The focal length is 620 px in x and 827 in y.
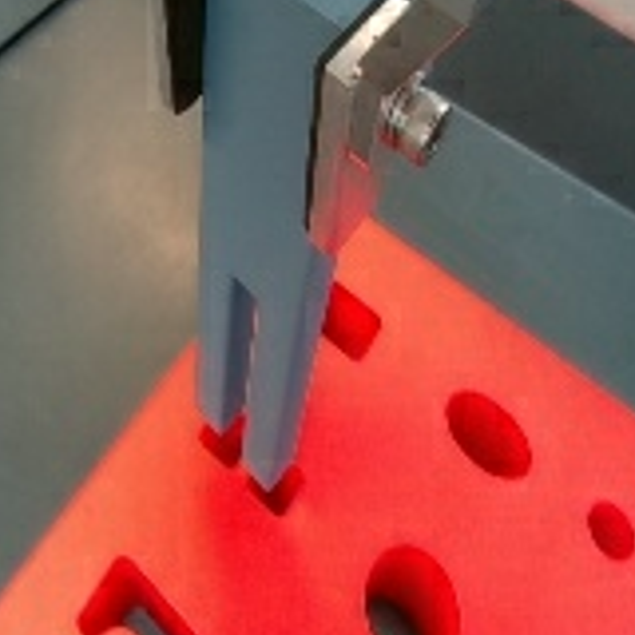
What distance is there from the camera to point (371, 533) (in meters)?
0.251

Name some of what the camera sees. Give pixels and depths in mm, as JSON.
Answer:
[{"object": "red board", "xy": [549, 617], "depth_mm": 247}]

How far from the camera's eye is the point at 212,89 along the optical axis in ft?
0.468

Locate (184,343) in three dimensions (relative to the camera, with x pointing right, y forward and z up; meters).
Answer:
(-0.073, 0.333, -0.011)

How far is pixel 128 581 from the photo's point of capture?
24.8cm

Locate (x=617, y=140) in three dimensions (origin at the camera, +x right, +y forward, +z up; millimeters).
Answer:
(183, 405, 83)

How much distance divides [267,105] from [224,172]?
2.5 centimetres

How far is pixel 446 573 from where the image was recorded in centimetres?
24.9

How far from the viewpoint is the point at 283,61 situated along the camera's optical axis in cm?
12.5

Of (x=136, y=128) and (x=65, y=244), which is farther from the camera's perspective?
(x=136, y=128)

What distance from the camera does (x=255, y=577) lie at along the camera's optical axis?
9.31 inches

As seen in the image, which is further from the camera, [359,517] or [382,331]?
[382,331]

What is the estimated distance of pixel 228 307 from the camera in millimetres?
182

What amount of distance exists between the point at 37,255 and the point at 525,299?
0.935 feet

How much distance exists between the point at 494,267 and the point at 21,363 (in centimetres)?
27.4

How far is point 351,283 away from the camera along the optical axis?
0.303 metres

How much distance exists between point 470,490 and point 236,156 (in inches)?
6.43

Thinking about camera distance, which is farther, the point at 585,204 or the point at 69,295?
the point at 585,204
